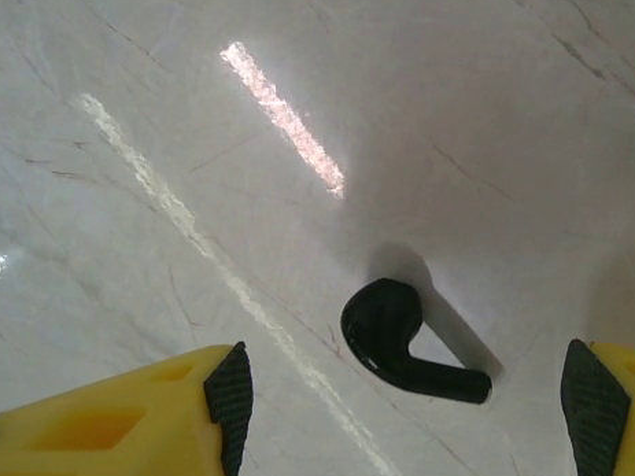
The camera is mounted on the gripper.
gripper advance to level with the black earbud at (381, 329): 0.4 inches.
